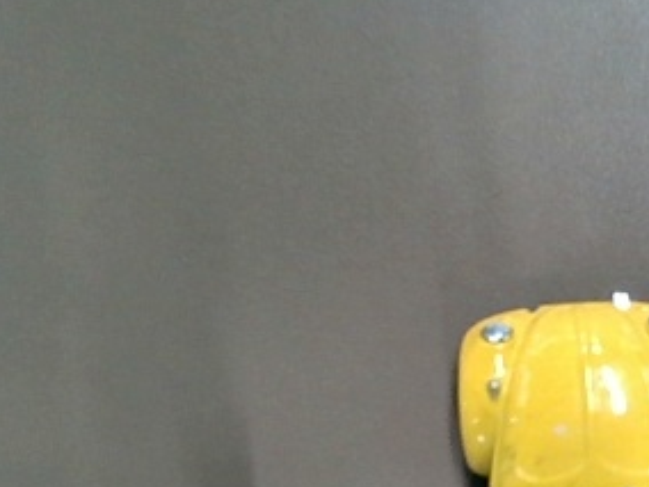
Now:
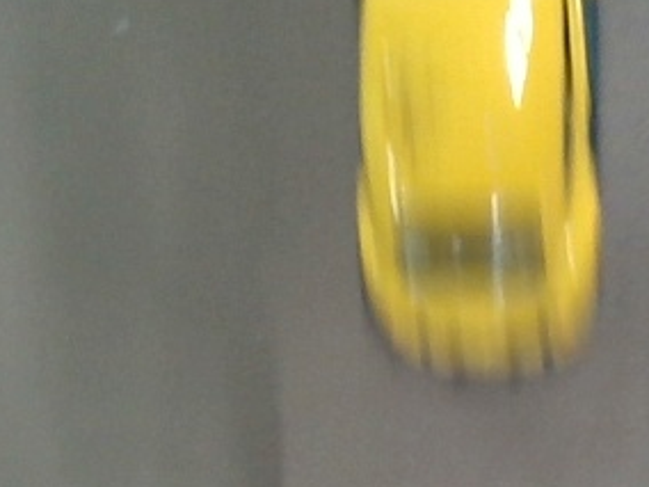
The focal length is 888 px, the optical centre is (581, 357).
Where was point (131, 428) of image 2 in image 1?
out of view
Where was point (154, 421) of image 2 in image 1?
out of view
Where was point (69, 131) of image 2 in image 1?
out of view
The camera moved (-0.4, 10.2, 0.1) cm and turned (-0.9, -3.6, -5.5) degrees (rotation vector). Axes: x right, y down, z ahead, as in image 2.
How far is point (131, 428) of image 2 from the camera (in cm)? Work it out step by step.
In image 1: out of view, so can't triangulate
Depth by eye ≈ 18.9 cm
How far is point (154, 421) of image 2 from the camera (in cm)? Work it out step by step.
In image 1: out of view, so can't triangulate
Depth by eye ≈ 18.9 cm
